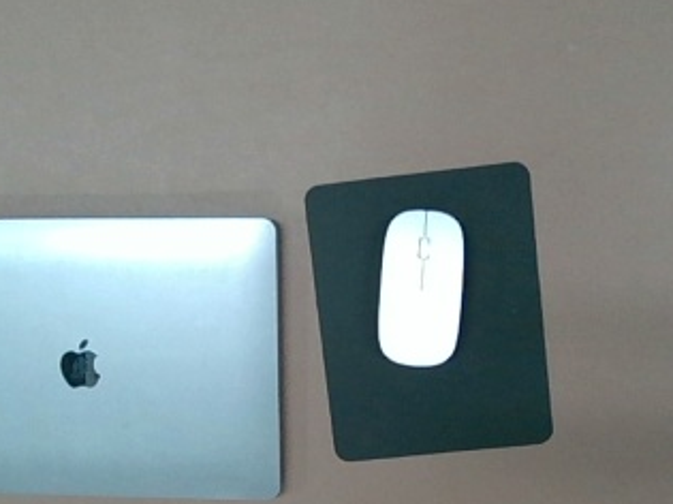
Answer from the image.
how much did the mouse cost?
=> i can't tell its price from a photo.
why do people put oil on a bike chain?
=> it cuts down friction and helps keep the chain from rusting.
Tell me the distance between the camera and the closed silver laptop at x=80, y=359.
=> 24.5 inches.
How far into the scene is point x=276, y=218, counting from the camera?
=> 24.1 inches.
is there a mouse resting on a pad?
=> yes, there is
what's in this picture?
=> a silver laptop with an apple logo sits on a brownish surface, next to a white mouse on a dark mouse pad.
